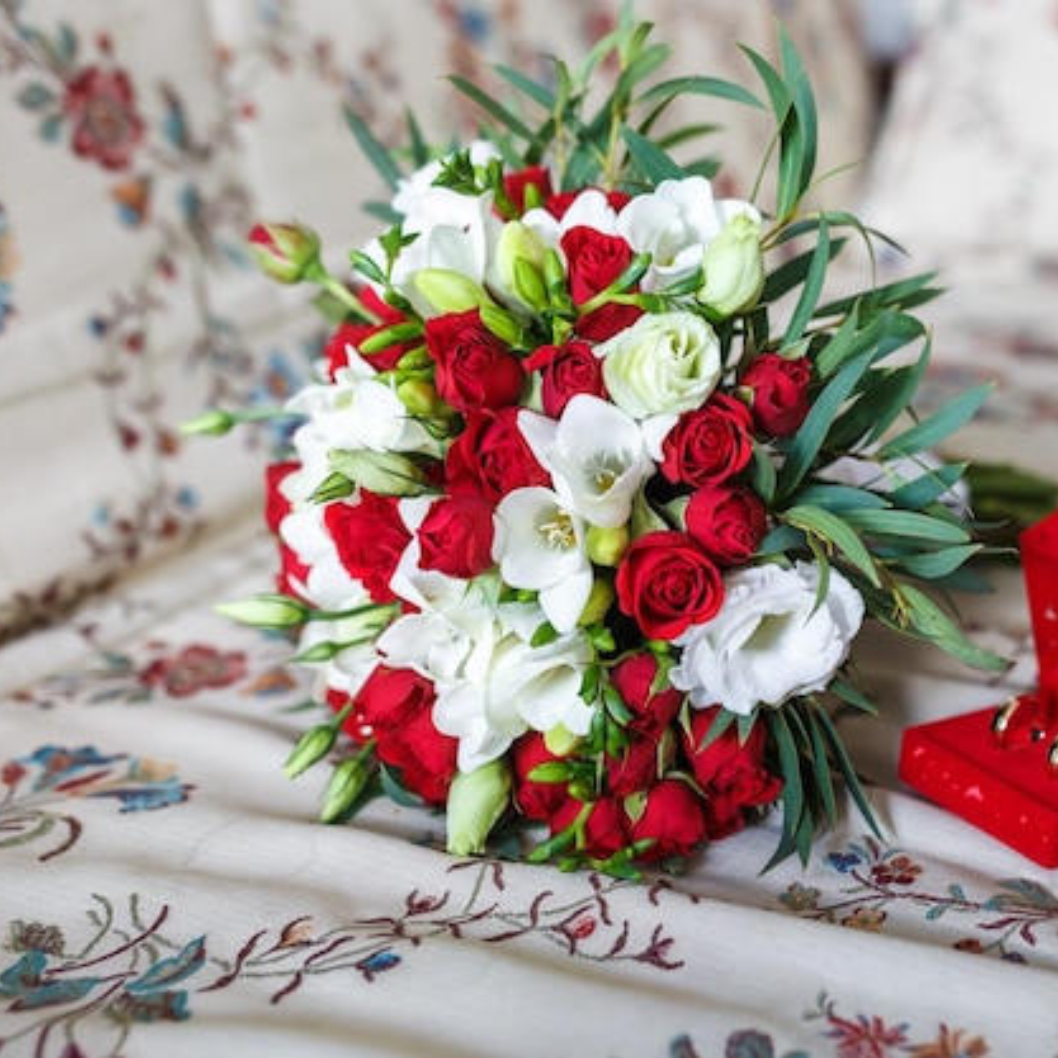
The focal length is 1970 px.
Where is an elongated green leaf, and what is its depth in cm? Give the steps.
Pixel: (787, 787)
Opposite edges: (780, 711), (790, 853)
Size in the image = sqrt((790 - 780)**2 + (853 - 711)**2) = 142 px
Actual size ~ 4.0 cm
Distance from the camera = focal length * actual size / size in the image = 1970 * 4.0 / 142 = 55.5 cm
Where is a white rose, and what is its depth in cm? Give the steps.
Pixel: (770, 638)
Opposite edges: (673, 686), (856, 592)
Size in the image = sqrt((856 - 673)**2 + (686 - 592)**2) = 206 px
Actual size ~ 5.5 cm
Distance from the camera = focal length * actual size / size in the image = 1970 * 5.5 / 206 = 52.6 cm
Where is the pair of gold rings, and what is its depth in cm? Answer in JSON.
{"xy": [1038, 729], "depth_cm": 59.9}
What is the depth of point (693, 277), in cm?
54.6
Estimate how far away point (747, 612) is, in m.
0.525
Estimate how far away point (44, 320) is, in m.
0.741
